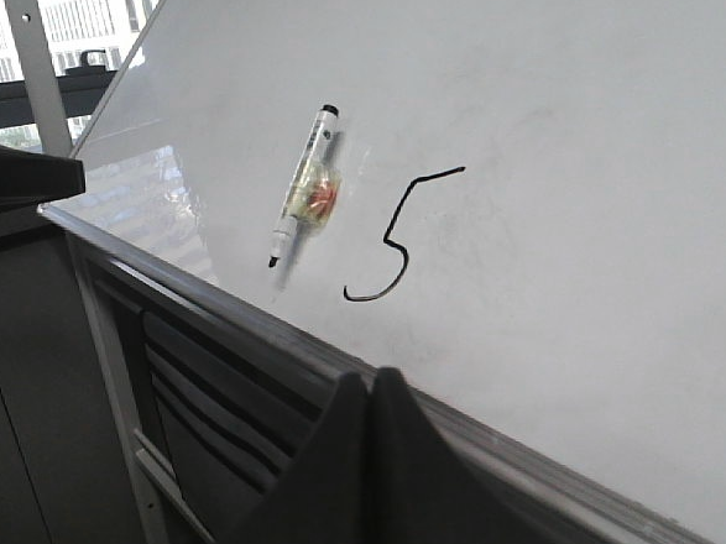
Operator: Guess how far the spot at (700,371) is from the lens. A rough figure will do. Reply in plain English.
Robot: Seen from the camera, the spot at (700,371) lies at a depth of 0.25 m.
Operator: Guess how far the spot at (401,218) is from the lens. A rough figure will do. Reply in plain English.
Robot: Seen from the camera, the spot at (401,218) lies at a depth of 0.39 m.
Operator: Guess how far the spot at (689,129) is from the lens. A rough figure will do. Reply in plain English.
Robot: Seen from the camera, the spot at (689,129) lies at a depth of 0.29 m.
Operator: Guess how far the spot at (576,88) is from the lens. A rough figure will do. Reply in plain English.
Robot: Seen from the camera, the spot at (576,88) lies at a depth of 0.34 m.
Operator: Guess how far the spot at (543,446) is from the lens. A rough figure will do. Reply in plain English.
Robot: Seen from the camera, the spot at (543,446) lies at a depth of 0.28 m.
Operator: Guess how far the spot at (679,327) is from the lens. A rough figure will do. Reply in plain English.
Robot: Seen from the camera, the spot at (679,327) lies at a depth of 0.26 m.
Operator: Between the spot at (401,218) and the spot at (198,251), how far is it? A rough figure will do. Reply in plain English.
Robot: The Euclidean distance from the spot at (198,251) to the spot at (401,218) measures 0.23 m.
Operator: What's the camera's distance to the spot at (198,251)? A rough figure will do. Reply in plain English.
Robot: The spot at (198,251) appears at a camera distance of 0.54 m.
